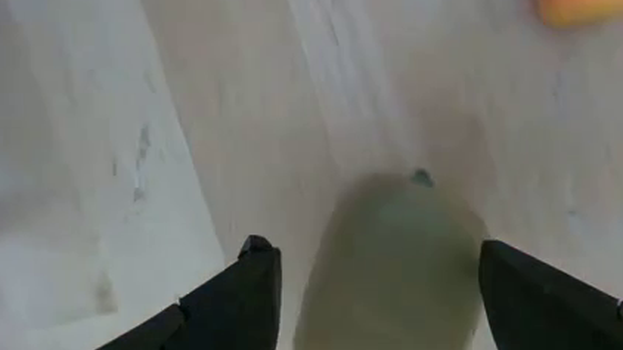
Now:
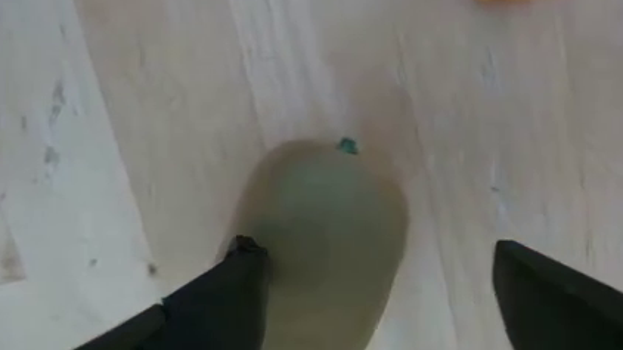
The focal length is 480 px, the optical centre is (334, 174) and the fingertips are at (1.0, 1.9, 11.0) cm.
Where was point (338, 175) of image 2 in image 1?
[413, 206]
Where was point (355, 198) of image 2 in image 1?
[432, 228]
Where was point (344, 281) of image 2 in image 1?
[426, 311]
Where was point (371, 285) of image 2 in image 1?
[452, 314]
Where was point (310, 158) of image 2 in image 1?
[387, 192]
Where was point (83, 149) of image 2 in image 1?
[169, 189]
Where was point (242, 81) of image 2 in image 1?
[316, 117]
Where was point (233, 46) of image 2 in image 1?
[305, 81]
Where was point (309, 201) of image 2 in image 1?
[388, 233]
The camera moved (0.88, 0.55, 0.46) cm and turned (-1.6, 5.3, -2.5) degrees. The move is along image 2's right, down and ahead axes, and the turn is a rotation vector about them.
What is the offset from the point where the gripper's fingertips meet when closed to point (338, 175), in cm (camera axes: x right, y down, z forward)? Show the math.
In image 1: (413, 206)
Lens distortion: small
Corrected for the turn = (413, 206) rotated by (1.6, -5.3, 2.5) degrees = (367, 195)
Shift in x = 367 - 338 = 29 px
Pixels from centre = 367 - 334 = 33 px
Depth = (focal length * move right - pixels from centre * move ahead) / shift = (480 * 0.88 - 33 * 0.46) / 29 = (422.4 - 15.18) / 29 = 407.22 / 29 = 14.0 cm
Right of the camera = (x - centre x) * depth / focal length = (338 - 334) * 14.0 / 480 = 0.1 cm
Down from the camera = (y - centre y) * depth / focal length = (175 - 174) * 14.0 / 480 = 0.0 cm
Offset = (right, down, depth) - fingertips = (0.1, 0.0, 14.0) - (1.0, 1.9, 11.0) = (-0.9, -1.9, 3.0) cm
Would closing now pinch that exact spot? no
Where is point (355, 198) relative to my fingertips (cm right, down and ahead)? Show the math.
In image 1: (432, 228)
Lens distortion: small
Corrected for the turn = (432, 228) rotated by (1.6, -5.3, 2.5) degrees = (384, 217)
Shift in x = 384 - 355 = 29 px
Pixels from centre = 384 - 334 = 50 px
Depth = (focal length * move right - pixels from centre * move ahead) / shift = (480 * 0.88 - 50 * 0.46) / 29 = (422.4 - 23) / 29 = 399.4 / 29 = 13.8 cm
Right of the camera = (x - centre x) * depth / focal length = (355 - 334) * 13.8 / 480 = 0.6 cm
Down from the camera = (y - centre y) * depth / focal length = (198 - 174) * 13.8 / 480 = 0.7 cm
Offset = (right, down, depth) - fingertips = (0.6, 0.7, 13.8) - (1.0, 1.9, 11.0) = (-0.4, -1.2, 2.8) cm
Would closing now pinch that exact spot? no
